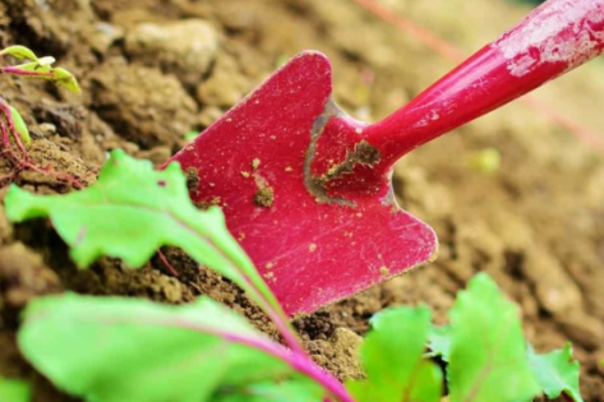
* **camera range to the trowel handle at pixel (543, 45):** 42.7cm.
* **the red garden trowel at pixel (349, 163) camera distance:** 45.6cm.
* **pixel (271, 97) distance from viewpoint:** 45.2cm.
